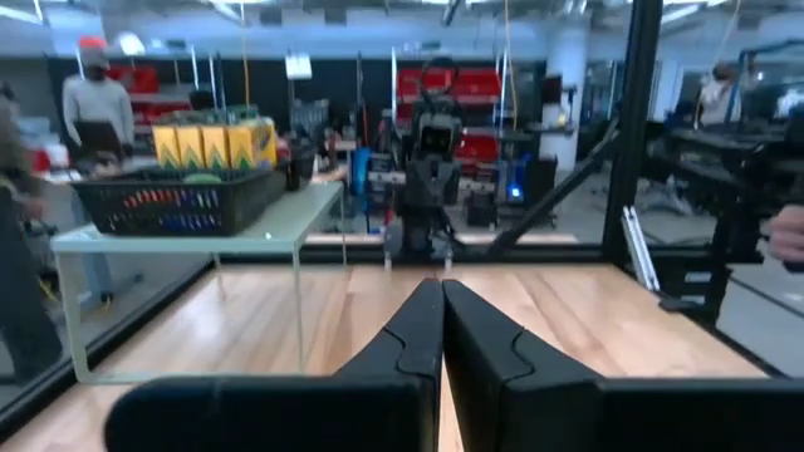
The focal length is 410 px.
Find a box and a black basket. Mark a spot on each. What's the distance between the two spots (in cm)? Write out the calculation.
Box: at (166, 142), depth ~ 47.2 cm
Black basket: at (141, 202), depth ~ 36.5 cm
Offset across the image ~ 8.8 cm
Depth offset = 47.2 - 36.5 = 10.7 cm
Total distance = sqrt(offset across the image**2 + depth offset**2) = sqrt(8.8**2 + 10.7**2) = 13.9 cm
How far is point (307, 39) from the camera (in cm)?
400.4
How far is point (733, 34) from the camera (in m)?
3.462
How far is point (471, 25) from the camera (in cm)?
401.8
